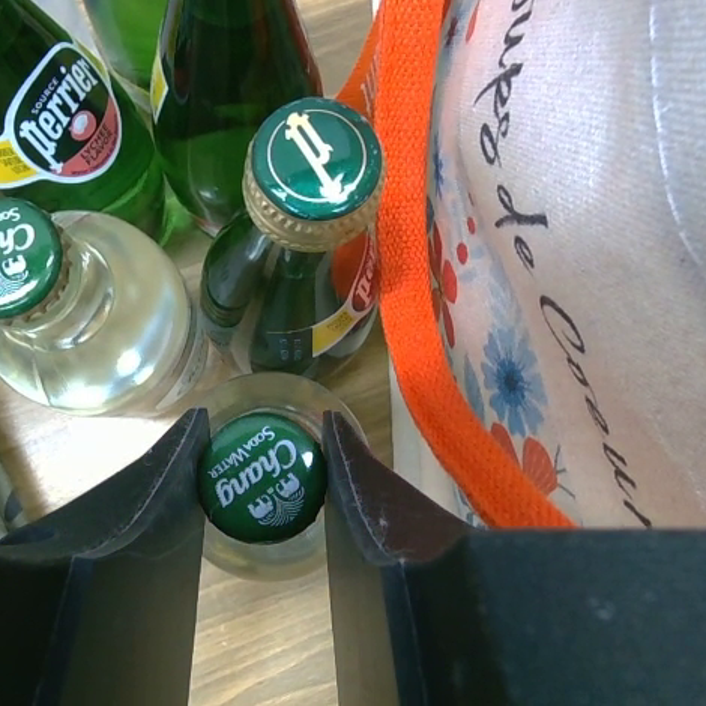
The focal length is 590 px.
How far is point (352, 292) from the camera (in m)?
0.173
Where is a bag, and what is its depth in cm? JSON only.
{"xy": [574, 131], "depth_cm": 9.4}
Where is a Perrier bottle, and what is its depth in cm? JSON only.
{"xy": [45, 131], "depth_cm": 17.4}
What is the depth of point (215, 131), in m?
0.198
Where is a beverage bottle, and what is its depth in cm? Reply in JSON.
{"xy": [83, 311], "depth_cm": 14.7}
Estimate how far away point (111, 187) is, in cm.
20.8
